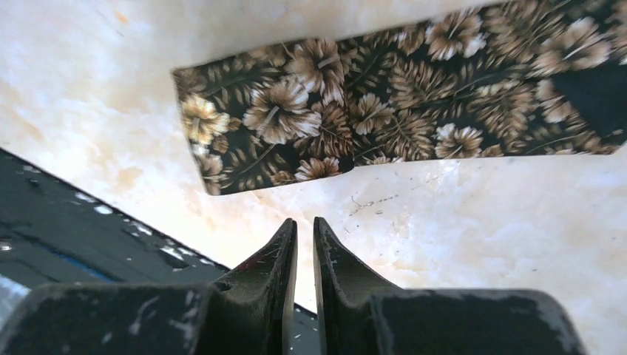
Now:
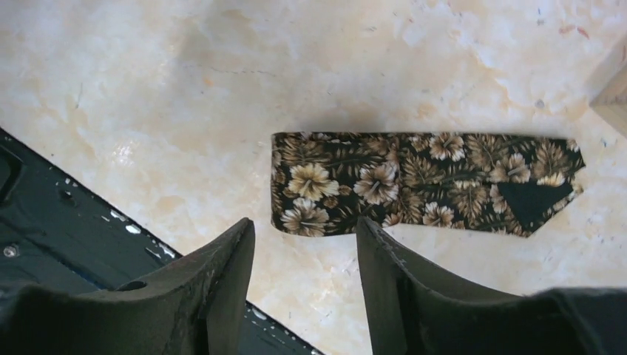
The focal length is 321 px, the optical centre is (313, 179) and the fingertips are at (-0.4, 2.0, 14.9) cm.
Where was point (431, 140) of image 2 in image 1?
[428, 31]
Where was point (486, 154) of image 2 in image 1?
[522, 35]
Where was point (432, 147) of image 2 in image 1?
[431, 43]
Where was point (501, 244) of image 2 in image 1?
[565, 168]
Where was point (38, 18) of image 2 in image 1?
out of view
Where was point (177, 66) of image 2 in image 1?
[83, 5]
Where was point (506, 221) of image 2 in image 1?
[572, 134]
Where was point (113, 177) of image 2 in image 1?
[67, 156]
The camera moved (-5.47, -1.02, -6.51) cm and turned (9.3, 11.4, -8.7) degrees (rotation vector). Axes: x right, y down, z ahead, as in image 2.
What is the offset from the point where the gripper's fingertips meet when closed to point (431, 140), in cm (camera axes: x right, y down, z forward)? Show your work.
Match in image 1: (428, 31)
Lens distortion: small
Without the rotation = (428, 31) rotated by (-9.3, -11.4, 8.7) degrees = (371, 108)
Shift in x = 371 − 431 = -60 px
Pixels from centre = 371 − 313 = 58 px
Depth = (focal length × move right − pixels from centre × move ahead) / shift = (321 × (-5.47) − 58 × (-6.51)) / (-60) = (-1755.87 − (-377.58)) / (-60) = -1378.29 / (-60) = 23.0 cm
Right of the camera = (x − centre x) × depth / focal length = (431 − 313) × 23.0 / 321 = 8.5 cm
Down from the camera = (y − centre y) × depth / focal length = (140 − 179) × 23.0 / 321 = -2.8 cm
Offset = (right, down, depth) − fingertips = (8.5, -2.8, 23.0) − (-0.4, 2.0, 14.9) = (8.9, -4.8, 8.1) cm
Between the fingers? no
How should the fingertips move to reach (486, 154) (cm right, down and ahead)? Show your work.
Match in image 1: (522, 35)
Lens distortion: small
Without the rotation = (522, 35) rotated by (-9.3, -11.4, 8.7) degrees = (446, 128)
Shift in x = 446 − 486 = -40 px
Pixels from centre = 446 − 313 = 133 px
Depth = (focal length × move right − pixels from centre × move ahead) / shift = (321 × (-5.47) − 133 × (-6.51)) / (-40) = (-1755.87 − (-865.83)) / (-40) = -890.04 / (-40) = 22.3 cm
Right of the camera = (x − centre x) × depth / focal length = (486 − 313) × 22.3 / 321 = 12.0 cm
Down from the camera = (y − centre y) × depth / focal length = (154 − 179) × 22.3 / 321 = -1.7 cm
Offset = (right, down, depth) − fingertips = (12.0, -1.7, 22.3) − (-0.4, 2.0, 14.9) = (12.4, -3.7, 7.4) cm
Between the fingers? no
